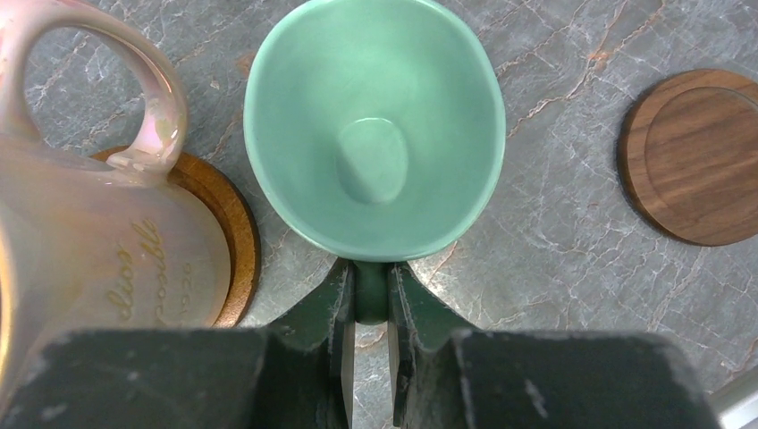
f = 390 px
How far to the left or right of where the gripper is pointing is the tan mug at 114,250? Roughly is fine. Left: 6 cm.
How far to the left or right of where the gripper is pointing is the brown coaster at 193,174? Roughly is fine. Left: 8 cm.
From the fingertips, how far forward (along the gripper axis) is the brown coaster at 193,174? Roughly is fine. Around 5 cm.
